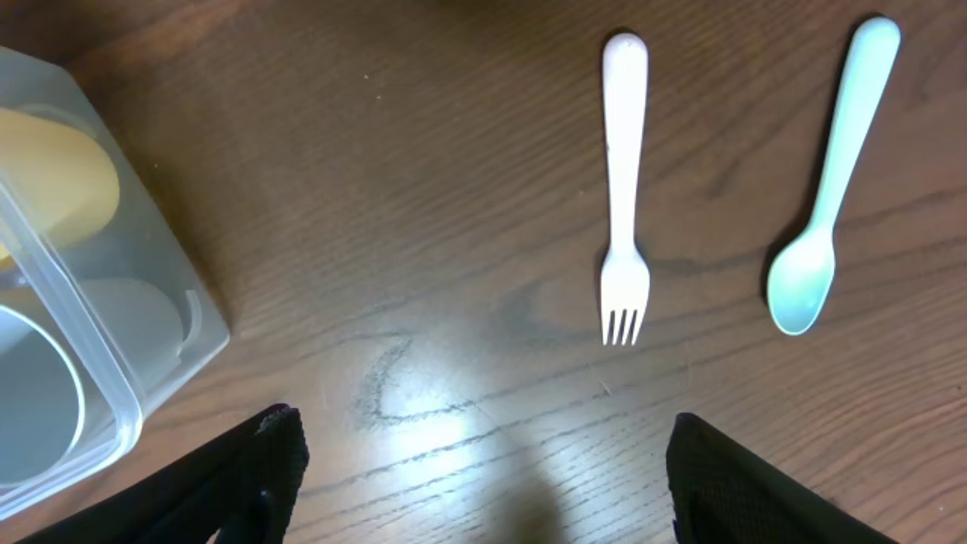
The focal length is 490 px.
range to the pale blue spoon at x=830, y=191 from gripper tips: 24.5cm
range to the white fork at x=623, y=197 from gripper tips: 18.9cm
